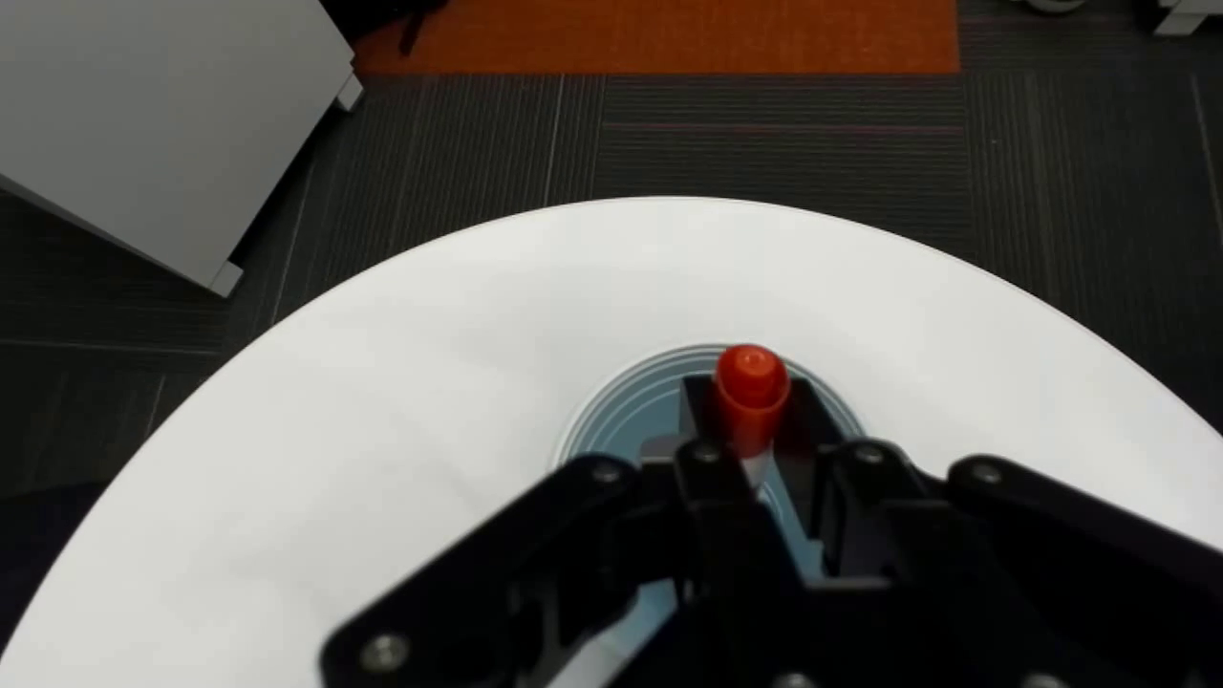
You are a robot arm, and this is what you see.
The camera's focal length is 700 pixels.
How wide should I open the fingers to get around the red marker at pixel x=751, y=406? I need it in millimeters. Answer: Roughly 13 millimeters
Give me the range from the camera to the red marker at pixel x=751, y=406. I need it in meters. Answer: Roughly 0.152 meters
